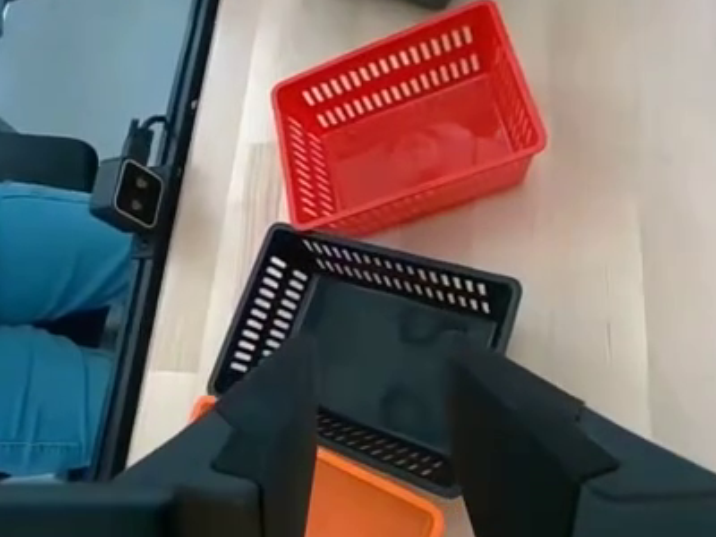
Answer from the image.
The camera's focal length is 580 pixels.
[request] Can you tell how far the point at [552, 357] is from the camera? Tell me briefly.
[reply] Maybe 33.2 centimetres.
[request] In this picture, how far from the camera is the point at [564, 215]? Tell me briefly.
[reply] Around 35.4 centimetres.
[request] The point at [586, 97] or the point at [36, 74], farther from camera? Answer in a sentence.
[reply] That would be the point at [36, 74].
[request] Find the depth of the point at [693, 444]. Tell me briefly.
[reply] Close to 29.6 centimetres.
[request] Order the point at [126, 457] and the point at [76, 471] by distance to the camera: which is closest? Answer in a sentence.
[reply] That would be the point at [126, 457].
